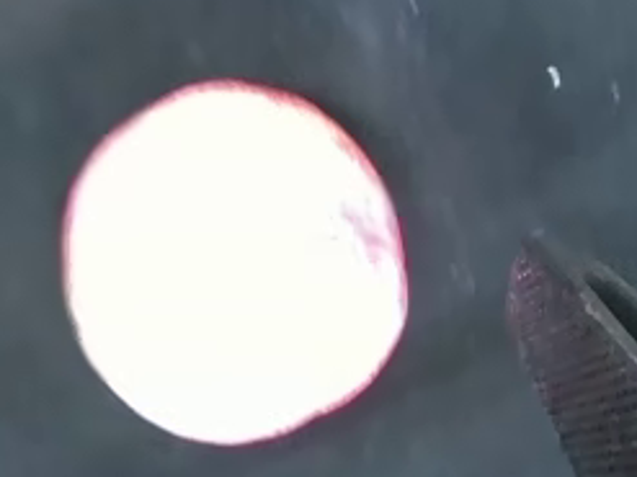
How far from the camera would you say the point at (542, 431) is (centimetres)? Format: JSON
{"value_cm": 25.4}
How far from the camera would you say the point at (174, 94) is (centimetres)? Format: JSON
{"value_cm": 19.2}
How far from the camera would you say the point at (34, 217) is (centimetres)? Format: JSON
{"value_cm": 19.2}
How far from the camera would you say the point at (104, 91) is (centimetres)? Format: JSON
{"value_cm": 18.7}
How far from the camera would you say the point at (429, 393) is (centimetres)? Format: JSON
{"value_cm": 23.9}
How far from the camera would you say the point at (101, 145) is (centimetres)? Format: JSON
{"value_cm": 19.1}
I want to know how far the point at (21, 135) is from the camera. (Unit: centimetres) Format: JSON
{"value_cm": 18.5}
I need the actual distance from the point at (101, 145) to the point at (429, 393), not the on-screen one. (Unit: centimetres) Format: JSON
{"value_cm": 11.4}
